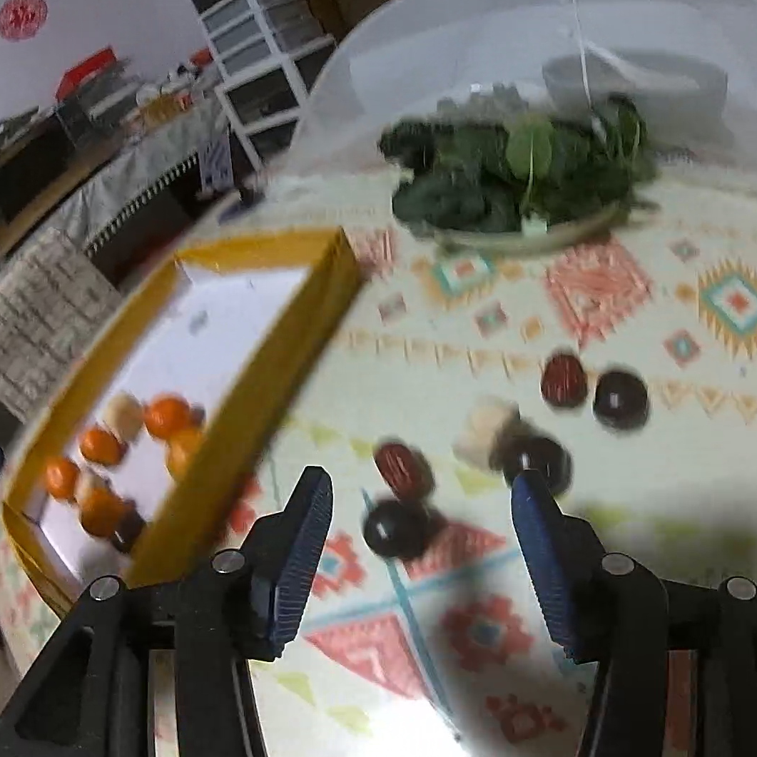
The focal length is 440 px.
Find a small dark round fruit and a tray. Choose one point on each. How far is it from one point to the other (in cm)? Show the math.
Small dark round fruit: at (396, 530), depth ≈ 16.6 cm
Tray: at (230, 324), depth ≈ 34.1 cm
Offset across the image ≈ 17.9 cm
Depth offset = 34.1 - 16.6 = 17.5 cm
Straight-line distance = sqrt(offset across the image^2 + depth offset^2) = sqrt(17.9^2 + 17.5^2) = 25.0 cm
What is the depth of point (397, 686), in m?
0.141
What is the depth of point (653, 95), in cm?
25.7
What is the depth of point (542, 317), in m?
0.248
